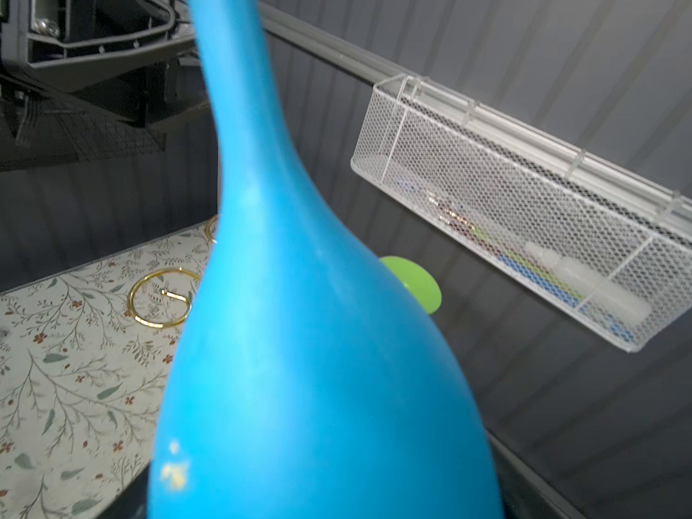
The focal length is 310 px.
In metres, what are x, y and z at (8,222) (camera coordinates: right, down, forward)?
(-0.610, -0.063, 0.537)

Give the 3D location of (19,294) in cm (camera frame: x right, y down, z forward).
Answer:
(-59.9, 6.1, 54.7)

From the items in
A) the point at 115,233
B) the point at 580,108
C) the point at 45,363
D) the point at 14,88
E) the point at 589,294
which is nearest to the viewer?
the point at 14,88

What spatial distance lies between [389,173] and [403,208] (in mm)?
168

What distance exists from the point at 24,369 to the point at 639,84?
2.917 ft

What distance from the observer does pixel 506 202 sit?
372mm

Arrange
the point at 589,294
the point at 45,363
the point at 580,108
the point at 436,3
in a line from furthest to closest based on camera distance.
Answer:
the point at 45,363 > the point at 436,3 > the point at 580,108 > the point at 589,294

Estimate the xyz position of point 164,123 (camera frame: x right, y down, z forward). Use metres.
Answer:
(-0.124, -0.087, 0.207)

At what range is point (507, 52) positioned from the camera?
15.88 inches

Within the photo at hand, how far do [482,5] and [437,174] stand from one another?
210 millimetres

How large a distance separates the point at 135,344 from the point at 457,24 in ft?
2.28

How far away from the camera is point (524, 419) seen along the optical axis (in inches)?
22.84

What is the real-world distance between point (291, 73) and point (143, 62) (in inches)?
21.61

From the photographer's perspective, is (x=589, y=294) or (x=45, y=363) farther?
(x=45, y=363)

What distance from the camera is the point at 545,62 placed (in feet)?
1.26

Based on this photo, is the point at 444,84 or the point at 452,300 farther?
the point at 452,300

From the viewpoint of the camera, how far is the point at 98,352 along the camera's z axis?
51.5cm

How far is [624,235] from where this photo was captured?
0.30 meters

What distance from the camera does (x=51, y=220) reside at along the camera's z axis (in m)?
0.59

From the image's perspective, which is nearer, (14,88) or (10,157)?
(14,88)

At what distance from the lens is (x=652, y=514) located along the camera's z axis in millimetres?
502

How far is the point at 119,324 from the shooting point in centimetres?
56.0

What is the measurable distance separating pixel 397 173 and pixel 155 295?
1.748ft
